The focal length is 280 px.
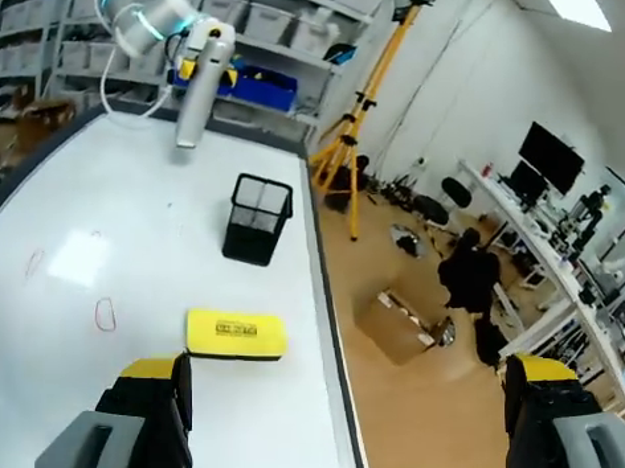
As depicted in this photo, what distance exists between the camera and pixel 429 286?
1864 millimetres

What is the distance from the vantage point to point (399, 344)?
1.220m

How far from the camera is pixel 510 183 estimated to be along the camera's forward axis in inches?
73.48

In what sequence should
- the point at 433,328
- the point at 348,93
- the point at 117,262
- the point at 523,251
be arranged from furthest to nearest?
the point at 523,251, the point at 348,93, the point at 433,328, the point at 117,262

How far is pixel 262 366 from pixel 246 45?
7.347 feet

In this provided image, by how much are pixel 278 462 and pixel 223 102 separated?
2212 millimetres

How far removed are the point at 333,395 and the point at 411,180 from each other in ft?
9.593

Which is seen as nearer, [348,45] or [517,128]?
[348,45]

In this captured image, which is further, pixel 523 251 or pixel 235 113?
pixel 523 251

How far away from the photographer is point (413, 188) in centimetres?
296.9

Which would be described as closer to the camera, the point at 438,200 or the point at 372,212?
the point at 372,212

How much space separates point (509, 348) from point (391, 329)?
0.965m

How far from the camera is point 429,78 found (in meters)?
2.155

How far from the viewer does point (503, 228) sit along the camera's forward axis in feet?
7.681

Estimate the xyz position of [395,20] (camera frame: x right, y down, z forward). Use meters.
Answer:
(0.571, -1.658, 1.617)

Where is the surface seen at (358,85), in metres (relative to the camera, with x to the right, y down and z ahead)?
(0.359, -1.284, 2.138)

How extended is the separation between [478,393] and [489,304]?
0.568 meters

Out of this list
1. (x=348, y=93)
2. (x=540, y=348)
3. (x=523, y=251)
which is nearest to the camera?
(x=540, y=348)

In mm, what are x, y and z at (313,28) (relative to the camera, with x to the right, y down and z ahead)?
(-42, -1309, 1431)

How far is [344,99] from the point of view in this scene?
222.3 cm

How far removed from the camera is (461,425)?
1.048m

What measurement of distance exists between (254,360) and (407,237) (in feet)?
6.633

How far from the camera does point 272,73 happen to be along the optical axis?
187.2cm
